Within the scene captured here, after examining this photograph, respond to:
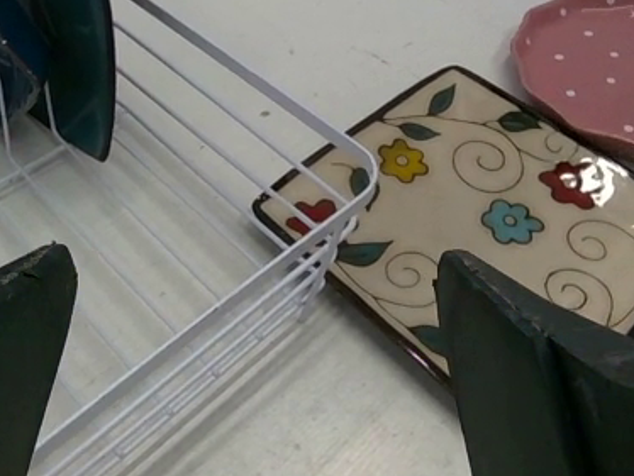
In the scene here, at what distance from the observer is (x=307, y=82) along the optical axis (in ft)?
1.651

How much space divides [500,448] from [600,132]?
399 mm

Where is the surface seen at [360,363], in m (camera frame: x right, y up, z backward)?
(0.023, -0.068, -0.375)

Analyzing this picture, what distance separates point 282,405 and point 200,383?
0.146 ft

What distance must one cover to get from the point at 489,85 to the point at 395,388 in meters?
0.244

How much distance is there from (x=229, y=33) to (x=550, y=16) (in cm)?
26.2

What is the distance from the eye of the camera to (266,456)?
34.1 cm

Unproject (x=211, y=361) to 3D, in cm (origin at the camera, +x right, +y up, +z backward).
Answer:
(-5.3, -6.1, -33.4)

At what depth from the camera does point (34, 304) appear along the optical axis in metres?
0.127

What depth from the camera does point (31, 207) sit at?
0.412 metres

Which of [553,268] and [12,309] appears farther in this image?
[553,268]

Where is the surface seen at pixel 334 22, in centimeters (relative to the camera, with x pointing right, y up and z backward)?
(1.5, 18.1, -54.9)

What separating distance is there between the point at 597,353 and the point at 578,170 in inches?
15.63

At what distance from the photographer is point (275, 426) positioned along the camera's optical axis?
350 millimetres

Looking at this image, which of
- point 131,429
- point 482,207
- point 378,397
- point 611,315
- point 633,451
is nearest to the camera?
point 633,451

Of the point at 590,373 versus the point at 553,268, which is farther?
the point at 553,268

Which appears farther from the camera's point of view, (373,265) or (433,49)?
(433,49)

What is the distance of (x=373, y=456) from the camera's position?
1.137 ft

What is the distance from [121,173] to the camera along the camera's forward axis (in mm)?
434

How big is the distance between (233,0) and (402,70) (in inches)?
6.31

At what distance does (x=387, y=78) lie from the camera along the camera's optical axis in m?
0.514

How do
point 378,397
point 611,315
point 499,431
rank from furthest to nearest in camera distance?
point 611,315, point 378,397, point 499,431

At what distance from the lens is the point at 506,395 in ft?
0.357
